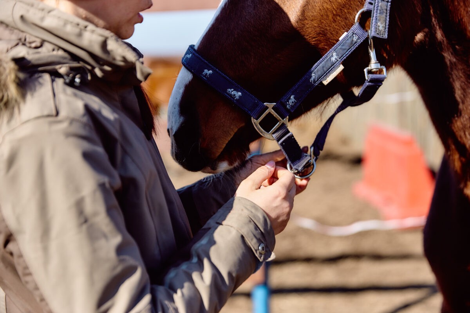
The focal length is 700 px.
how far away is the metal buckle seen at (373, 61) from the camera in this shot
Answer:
I'd say 51.6 in.
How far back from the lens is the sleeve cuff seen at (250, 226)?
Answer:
Close to 40.8 in.
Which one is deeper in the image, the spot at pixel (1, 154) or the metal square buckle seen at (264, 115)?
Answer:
It would be the metal square buckle seen at (264, 115).
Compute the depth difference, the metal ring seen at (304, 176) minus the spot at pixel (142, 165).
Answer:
About 12.4 in.
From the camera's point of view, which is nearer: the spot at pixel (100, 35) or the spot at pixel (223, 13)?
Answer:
The spot at pixel (100, 35) is nearer.
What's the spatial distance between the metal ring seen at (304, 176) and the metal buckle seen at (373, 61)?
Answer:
~9.9 in
